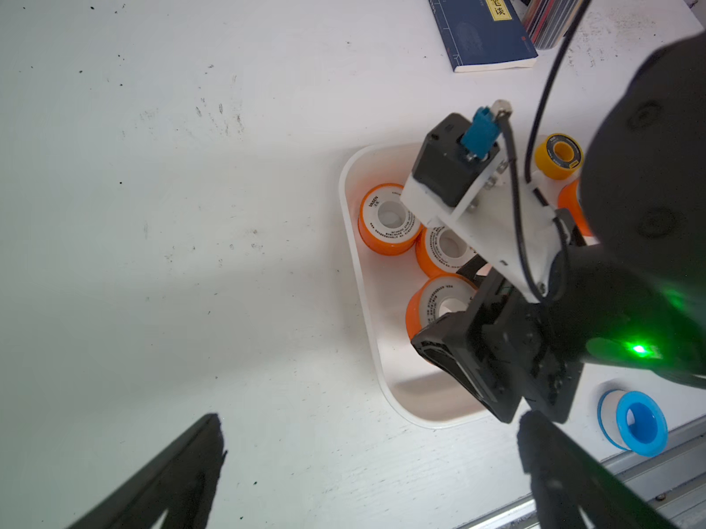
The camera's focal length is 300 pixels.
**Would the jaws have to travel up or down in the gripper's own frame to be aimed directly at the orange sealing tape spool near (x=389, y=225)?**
Move the gripper down.

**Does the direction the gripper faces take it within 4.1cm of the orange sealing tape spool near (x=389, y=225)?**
yes

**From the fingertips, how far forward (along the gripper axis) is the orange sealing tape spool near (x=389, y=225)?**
24.3cm from the fingertips.

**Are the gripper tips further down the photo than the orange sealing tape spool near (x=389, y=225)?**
Yes.

